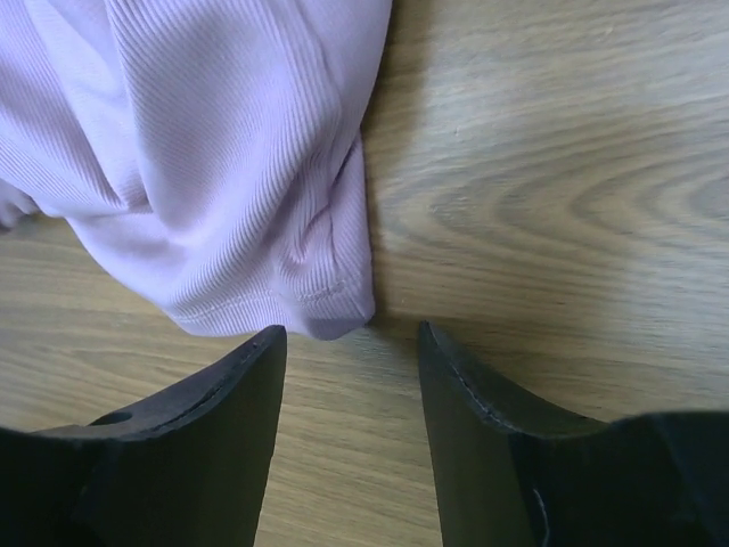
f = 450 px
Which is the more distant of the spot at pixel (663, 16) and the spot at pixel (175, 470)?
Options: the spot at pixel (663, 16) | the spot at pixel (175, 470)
the spot at pixel (663, 16)
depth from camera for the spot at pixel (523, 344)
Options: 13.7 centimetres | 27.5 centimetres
13.7 centimetres
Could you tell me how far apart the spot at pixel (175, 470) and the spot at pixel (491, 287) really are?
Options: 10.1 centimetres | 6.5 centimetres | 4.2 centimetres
10.1 centimetres
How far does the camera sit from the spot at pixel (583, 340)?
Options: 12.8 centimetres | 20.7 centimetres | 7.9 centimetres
12.8 centimetres
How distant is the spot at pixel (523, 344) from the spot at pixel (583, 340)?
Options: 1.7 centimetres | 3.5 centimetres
1.7 centimetres
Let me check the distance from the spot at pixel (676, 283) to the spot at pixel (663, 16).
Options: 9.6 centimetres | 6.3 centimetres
6.3 centimetres
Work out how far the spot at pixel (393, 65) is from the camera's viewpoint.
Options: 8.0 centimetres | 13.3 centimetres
13.3 centimetres
